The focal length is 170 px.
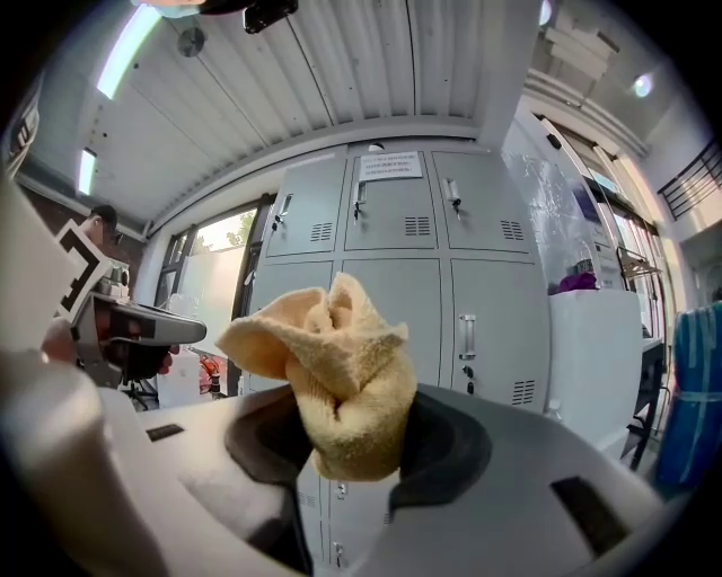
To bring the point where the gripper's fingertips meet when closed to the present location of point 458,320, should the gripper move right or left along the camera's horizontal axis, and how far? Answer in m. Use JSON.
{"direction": "right", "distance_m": 0.243}

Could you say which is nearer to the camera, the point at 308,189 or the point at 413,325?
the point at 413,325

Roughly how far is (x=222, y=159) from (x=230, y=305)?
170.6 cm

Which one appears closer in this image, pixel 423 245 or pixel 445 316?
pixel 445 316

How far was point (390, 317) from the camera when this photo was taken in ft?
1.352

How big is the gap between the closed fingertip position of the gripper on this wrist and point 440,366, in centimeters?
34.1

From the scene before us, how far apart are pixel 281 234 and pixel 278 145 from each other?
154.4cm

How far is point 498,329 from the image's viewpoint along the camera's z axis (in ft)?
1.137

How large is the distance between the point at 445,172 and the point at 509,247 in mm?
324

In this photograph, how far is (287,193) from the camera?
0.599 m

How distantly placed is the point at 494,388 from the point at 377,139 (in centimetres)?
181.9

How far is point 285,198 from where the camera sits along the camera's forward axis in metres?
0.591

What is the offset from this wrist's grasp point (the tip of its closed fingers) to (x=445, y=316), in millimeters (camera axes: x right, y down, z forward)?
(211, 1, 277)

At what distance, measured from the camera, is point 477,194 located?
43.5 centimetres

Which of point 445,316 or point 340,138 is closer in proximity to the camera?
point 445,316

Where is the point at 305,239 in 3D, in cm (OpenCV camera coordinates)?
(-17.8, -17.5, 52.1)

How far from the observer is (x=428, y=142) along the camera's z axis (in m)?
1.089

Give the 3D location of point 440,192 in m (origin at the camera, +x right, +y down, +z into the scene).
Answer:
(0.252, -0.320, 0.462)

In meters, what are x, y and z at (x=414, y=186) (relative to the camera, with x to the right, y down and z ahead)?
(0.175, -0.347, 0.485)

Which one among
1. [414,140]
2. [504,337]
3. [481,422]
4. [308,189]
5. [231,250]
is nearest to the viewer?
[481,422]

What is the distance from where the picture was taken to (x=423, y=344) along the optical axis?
14.97 inches

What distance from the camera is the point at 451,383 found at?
34.5 cm

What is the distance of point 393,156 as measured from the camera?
533 mm

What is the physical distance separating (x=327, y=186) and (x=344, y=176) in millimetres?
74

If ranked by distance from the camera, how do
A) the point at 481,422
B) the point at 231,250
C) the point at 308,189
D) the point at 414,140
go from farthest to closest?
the point at 231,250
the point at 414,140
the point at 308,189
the point at 481,422

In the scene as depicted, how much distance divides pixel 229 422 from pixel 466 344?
1.444 ft

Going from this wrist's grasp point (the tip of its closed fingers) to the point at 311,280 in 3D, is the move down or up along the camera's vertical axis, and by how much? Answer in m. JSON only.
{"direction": "up", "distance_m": 0.092}
